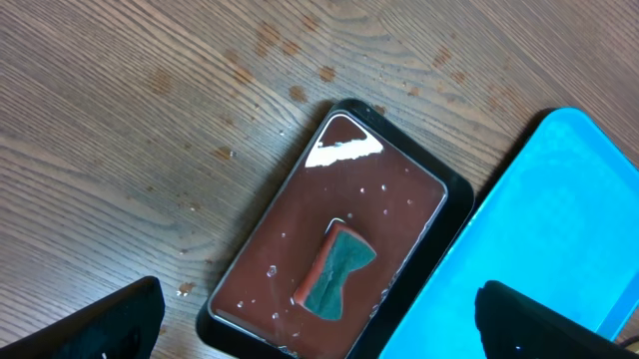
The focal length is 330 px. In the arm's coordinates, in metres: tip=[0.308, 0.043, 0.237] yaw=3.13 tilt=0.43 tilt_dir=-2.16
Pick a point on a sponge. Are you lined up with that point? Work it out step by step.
Sponge: pixel (346, 253)
Going straight down, the gripper lands at: (261, 189)
Error right in the picture ≈ 0.088 m
Error up in the picture ≈ -0.069 m
Picture right, in the arm's axes = (cos(yaw), sin(yaw)) = (cos(3.13), sin(3.13)) = (-1.000, 0.012)
Picture up, in the arm's axes = (-sin(yaw), cos(yaw)) = (-0.012, -1.000)
Move = error right × picture right + error up × picture up = 0.088 × (-1.000, 0.012) + (-0.069) × (-0.012, -1.000) = (-0.087, 0.070) m
Target = tip + move = (0.308, 0.043) + (-0.087, 0.070) = (0.221, 0.113) m
Length of the move = √((-0.087)² + 0.070²) = 0.112 m
Lined up (within 0.02 m)? 0.112 ≥ 0.02, so no
